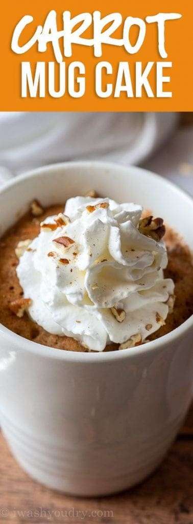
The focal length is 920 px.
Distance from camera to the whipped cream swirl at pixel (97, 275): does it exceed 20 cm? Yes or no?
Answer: yes
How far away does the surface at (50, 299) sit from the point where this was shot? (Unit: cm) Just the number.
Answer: 37.8
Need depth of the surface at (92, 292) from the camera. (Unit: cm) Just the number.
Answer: 37.0
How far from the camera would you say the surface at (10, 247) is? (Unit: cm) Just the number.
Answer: 42.3
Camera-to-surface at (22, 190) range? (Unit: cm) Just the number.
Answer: 43.2
